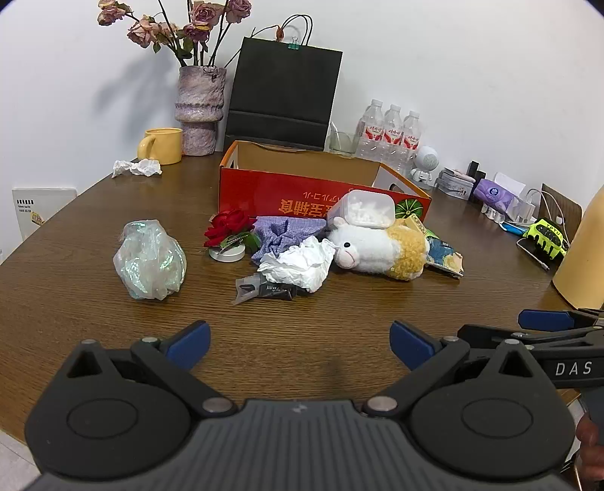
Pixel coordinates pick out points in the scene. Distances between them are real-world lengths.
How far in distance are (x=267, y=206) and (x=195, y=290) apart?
0.565 feet

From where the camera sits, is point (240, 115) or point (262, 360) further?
point (240, 115)

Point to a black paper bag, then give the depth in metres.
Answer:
(283, 95), 0.621 metres

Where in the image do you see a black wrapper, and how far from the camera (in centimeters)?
(264, 289), 26.0 centimeters

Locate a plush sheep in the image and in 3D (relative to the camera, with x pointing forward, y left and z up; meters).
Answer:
[377, 247], at (0.304, -0.084, 0.007)

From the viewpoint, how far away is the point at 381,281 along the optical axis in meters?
0.320

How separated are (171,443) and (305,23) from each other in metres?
0.887

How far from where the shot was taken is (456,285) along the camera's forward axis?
343mm

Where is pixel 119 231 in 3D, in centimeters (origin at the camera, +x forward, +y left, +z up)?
(31.3, 23.6, 2.8)

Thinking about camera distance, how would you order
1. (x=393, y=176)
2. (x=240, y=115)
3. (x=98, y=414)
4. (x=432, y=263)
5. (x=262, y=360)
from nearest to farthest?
1. (x=98, y=414)
2. (x=262, y=360)
3. (x=432, y=263)
4. (x=393, y=176)
5. (x=240, y=115)

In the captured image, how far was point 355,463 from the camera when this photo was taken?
41mm

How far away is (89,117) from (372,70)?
908mm

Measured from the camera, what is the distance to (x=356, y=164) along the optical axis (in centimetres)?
60.7

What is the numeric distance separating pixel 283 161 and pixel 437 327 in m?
0.450

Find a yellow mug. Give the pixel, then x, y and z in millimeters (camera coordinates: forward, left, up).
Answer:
[162,145], at (553, 313, 243)

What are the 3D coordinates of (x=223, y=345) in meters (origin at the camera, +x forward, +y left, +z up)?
(0.207, 0.060, -0.072)

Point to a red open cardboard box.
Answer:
[302,191]

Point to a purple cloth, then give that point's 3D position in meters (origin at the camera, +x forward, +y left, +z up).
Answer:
(283, 232), at (0.297, 0.018, 0.022)

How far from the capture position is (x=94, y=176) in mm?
752

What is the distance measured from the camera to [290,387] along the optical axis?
0.606ft

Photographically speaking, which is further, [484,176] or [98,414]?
[484,176]

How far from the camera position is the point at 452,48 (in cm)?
64.2

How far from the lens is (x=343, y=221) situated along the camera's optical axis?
0.330 meters
